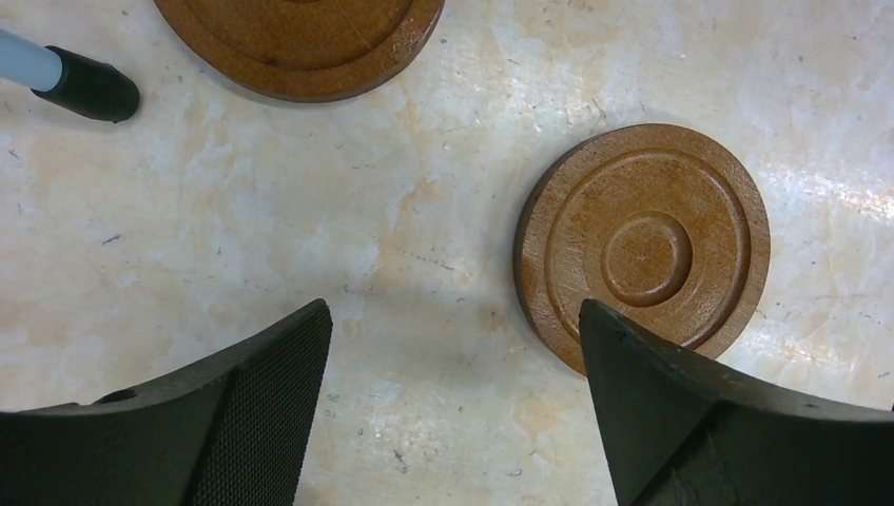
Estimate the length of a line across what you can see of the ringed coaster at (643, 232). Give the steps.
Physical span ≈ 10.9 cm
Edges: (513, 261), (767, 230)
Span in pixels = √((767 − 513)² + (261 − 230)²) = 256 px
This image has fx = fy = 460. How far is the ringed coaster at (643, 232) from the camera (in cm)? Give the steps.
Distance = focal length × physical span / span in pixels = 460 × 10.9 / 256 = 19.6 cm
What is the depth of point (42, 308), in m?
0.172
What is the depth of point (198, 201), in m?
0.174
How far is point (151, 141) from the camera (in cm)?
17.0
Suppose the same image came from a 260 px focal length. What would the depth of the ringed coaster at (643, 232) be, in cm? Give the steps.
Distance = focal length × physical span / span in pixels = 260 × 10.9 / 256 = 11.1 cm
